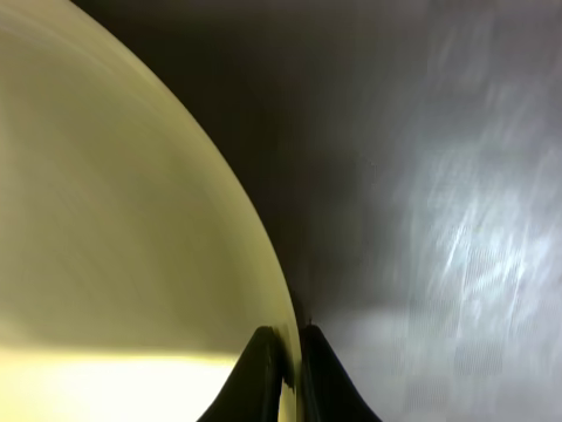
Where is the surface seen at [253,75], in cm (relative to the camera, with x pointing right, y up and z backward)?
(-0.6, 2.8, -7.8)

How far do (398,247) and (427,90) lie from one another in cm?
3.5

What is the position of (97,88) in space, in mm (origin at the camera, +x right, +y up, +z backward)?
(-38, 25, -79)

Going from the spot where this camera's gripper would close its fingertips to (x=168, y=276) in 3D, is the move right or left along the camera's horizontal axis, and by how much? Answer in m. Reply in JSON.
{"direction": "left", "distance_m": 0.026}

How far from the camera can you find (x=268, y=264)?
89 mm

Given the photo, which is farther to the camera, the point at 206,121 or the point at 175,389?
the point at 175,389

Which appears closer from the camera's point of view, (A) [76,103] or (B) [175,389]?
(A) [76,103]

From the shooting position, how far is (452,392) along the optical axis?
101 mm

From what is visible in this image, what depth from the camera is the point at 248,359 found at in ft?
0.239

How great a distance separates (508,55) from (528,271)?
0.048 meters

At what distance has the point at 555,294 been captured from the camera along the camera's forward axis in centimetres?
8.9

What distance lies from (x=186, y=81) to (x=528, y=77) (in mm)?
68

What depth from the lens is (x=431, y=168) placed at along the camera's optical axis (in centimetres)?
8.1

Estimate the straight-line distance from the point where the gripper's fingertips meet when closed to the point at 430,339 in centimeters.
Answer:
3.9

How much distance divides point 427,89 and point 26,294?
10.6 cm

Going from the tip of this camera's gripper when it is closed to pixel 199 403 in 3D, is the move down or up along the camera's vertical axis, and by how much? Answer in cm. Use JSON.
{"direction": "down", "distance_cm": 1.9}

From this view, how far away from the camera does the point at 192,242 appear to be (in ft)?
0.289

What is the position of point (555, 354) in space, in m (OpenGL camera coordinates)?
(0.069, -0.036, -0.095)

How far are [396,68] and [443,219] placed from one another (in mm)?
34

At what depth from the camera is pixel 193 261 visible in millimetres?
90

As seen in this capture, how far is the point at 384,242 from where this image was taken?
8.8 cm

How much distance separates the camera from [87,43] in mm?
76

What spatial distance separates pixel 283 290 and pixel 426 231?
0.036 meters

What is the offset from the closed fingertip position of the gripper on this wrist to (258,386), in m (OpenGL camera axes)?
(-0.003, 0.005, 0.032)
